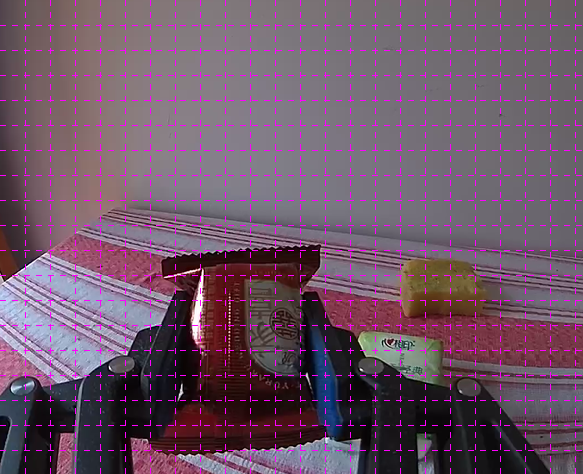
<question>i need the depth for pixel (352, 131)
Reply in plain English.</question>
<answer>322 millimeters or so.</answer>
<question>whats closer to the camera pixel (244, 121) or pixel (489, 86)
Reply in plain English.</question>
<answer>Pixel (489, 86) is in front.</answer>
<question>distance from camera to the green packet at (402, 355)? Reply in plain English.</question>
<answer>Approximately 174 millimeters.</answer>
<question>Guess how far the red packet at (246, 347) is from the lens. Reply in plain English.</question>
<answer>Roughly 91 millimeters.</answer>
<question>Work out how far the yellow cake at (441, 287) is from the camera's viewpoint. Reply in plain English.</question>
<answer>236 millimeters or so.</answer>
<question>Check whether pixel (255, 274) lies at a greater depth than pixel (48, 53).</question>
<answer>no</answer>
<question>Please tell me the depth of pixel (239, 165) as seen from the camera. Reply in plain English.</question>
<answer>It's roughly 373 millimeters from the lens.</answer>
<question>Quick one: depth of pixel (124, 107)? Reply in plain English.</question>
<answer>Depth: 376 millimeters.</answer>
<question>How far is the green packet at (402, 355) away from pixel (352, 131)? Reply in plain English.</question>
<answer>About 224 millimeters, straight-line.</answer>
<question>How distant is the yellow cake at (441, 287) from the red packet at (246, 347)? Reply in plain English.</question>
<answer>About 192 millimeters.</answer>
